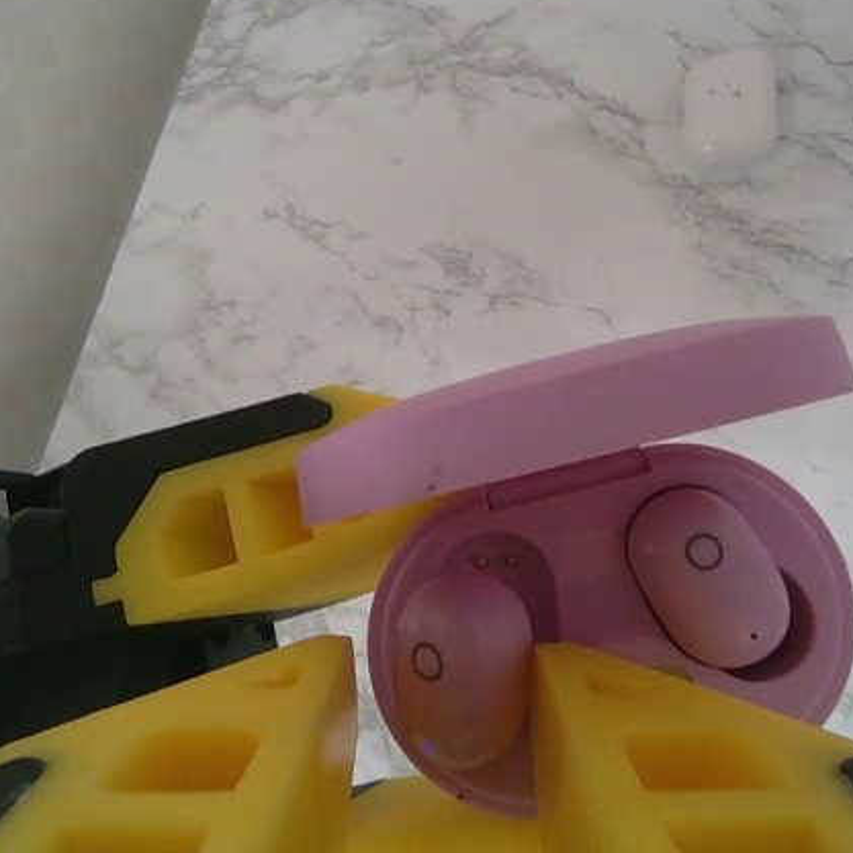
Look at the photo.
Operator: Once the picture is rotated 180 degrees, which would have the larger top-origin y pixel value, the lid or the seated earbud at (706, 571)?
(a) the lid
(b) the seated earbud
Robot: a
Operator: Suppose a toy car drives from the lid straight to the photo's right side. Does it have to cross the middle of the photo?
(a) yes
(b) no
Robot: b
Operator: If a level laser beam moves upward across the image from its bottom, which of the seated earbud at (706, 571) or the lid does it cross first?
(a) the seated earbud
(b) the lid
Robot: a
